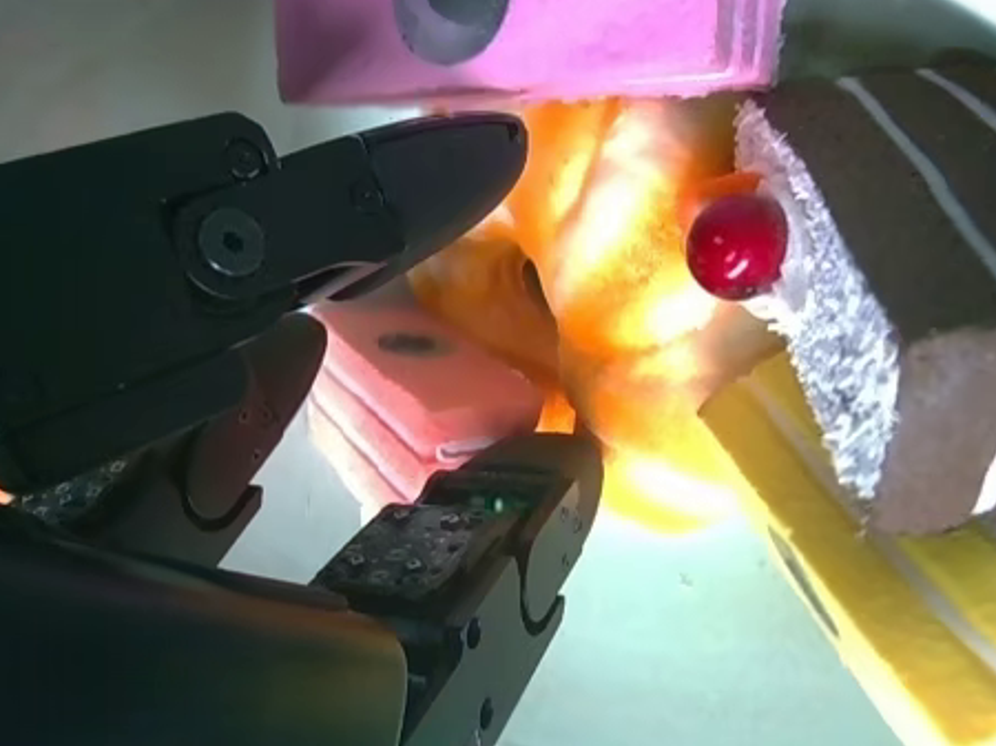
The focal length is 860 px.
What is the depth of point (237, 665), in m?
0.063
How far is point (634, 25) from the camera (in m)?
0.102
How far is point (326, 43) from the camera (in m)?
0.118
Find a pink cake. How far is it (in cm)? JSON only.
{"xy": [406, 3], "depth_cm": 11.1}
